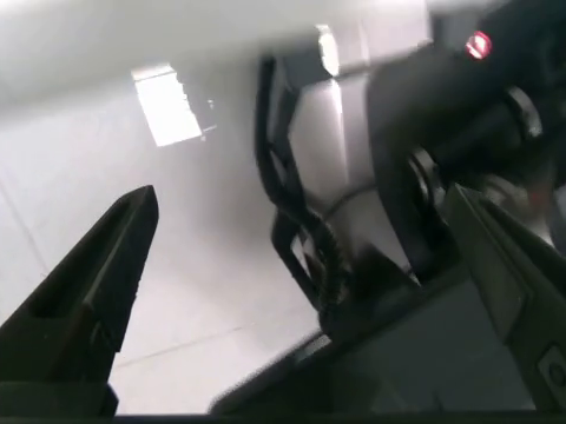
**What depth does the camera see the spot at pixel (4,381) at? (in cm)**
6.5 cm.

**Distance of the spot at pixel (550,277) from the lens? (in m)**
0.092 m.

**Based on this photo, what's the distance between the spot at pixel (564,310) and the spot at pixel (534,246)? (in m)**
0.022 m.

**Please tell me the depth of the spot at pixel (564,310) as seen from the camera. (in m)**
0.079 m.

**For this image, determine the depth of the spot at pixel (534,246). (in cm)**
9.7 cm.

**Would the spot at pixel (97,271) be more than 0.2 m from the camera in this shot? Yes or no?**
No.

